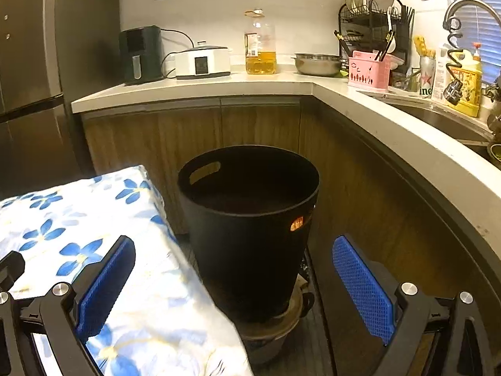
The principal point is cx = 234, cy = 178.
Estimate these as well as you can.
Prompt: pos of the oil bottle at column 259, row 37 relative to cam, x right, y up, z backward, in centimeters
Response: [12.7, 64.9, -103.0]

